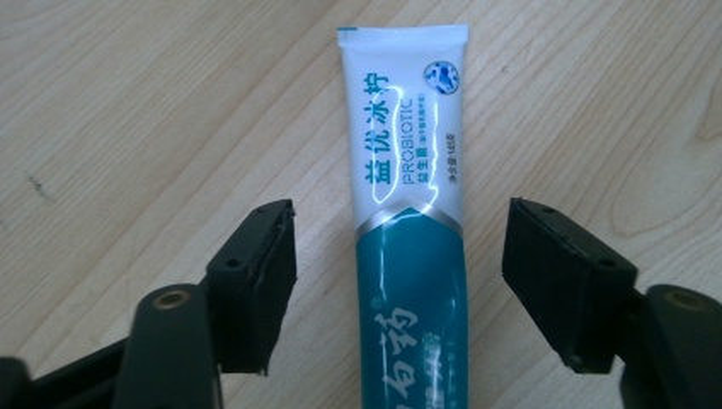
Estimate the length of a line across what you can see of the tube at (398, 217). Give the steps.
Actual size ≈ 3.4 cm
Edges: (355, 217), (460, 217)
Size in pixels = 460 - 355 = 105 px
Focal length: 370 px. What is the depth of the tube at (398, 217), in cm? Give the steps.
Distance = focal length * actual size / size in pixels = 370 * 3.4 / 105 = 12.0 cm
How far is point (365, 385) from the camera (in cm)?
11.4
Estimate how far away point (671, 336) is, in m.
0.06
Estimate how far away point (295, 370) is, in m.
0.14
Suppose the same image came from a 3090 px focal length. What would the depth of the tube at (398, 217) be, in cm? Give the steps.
Distance = focal length * actual size / size in pixels = 3090 * 3.4 / 105 = 100.1 cm
